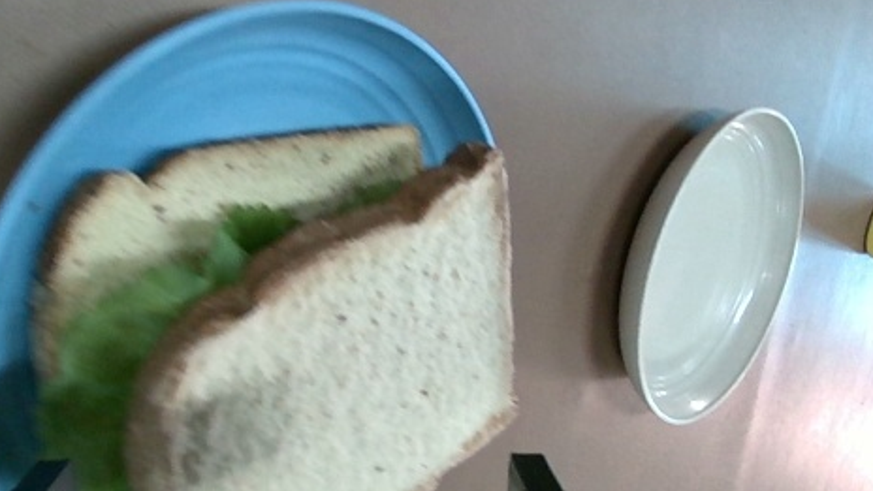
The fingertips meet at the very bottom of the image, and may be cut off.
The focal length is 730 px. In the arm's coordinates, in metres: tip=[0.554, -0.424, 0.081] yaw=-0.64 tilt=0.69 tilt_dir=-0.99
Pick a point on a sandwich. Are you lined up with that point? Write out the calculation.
Sandwich: at (271, 326)
Going straight down, the gripper lands at: (215, 400)
Error right in the picture ≈ 0.019 m
Error up in the picture ≈ 0.015 m
Picture right, in the arm's axes = (cos(yaw), sin(yaw)) = (cos(-0.64), sin(-0.64)) = (0.802, -0.597)
Picture up, in the arm's axes = (-sin(yaw), cos(yaw)) = (0.597, 0.802)
Move = error right * picture right + error up * picture up = 0.019 * (0.802, -0.597) + 0.015 * (0.597, 0.802) = (0.024, 0.001) m
Target = tip + move = (0.554, -0.424) + (0.024, 0.001) = (0.578, -0.423) m
Length of the move = sqrt(0.024^2 + 0.001^2) = 0.024 m
Lined up (within 0.02 m)? 0.024 >= 0.02, so no
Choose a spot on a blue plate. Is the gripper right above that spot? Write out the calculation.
Blue plate: at (285, 66)
Going straight down, the gripper lands at: (215, 400)
Error right in the picture ≈ 0.054 m
Error up in the picture ≈ 0.079 m
Picture right, in the arm's axes = (cos(yaw), sin(yaw)) = (cos(-0.64), sin(-0.64)) = (0.802, -0.597)
Picture up, in the arm's axes = (-sin(yaw), cos(yaw)) = (0.597, 0.802)
Move = error right * picture right + error up * picture up = 0.054 * (0.802, -0.597) + 0.079 * (0.597, 0.802) = (0.090, 0.031) m
Target = tip + move = (0.554, -0.424) + (0.090, 0.031) = (0.644, -0.393) m
Length of the move = sqrt(0.090^2 + 0.031^2) = 0.095 m
Lined up (within 0.02 m)? 0.095 >= 0.02, so no
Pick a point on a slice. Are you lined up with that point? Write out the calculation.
Slice: at (309, 401)
Going straight down, the gripper lands at: (215, 400)
Error right in the picture ≈ 0.029 m
Error up in the picture ≈ -0.012 m
Picture right, in the arm's axes = (cos(yaw), sin(yaw)) = (cos(-0.64), sin(-0.64)) = (0.802, -0.597)
Picture up, in the arm's axes = (-sin(yaw), cos(yaw)) = (0.597, 0.802)
Move = error right * picture right + error up * picture up = 0.029 * (0.802, -0.597) + (-0.012) * (0.597, 0.802) = (0.016, -0.027) m
Target = tip + move = (0.554, -0.424) + (0.016, -0.027) = (0.570, -0.451) m
Length of the move = sqrt(0.016^2 + (-0.027)^2) = 0.031 m
Lined up (within 0.02 m)? 0.031 >= 0.02, so no
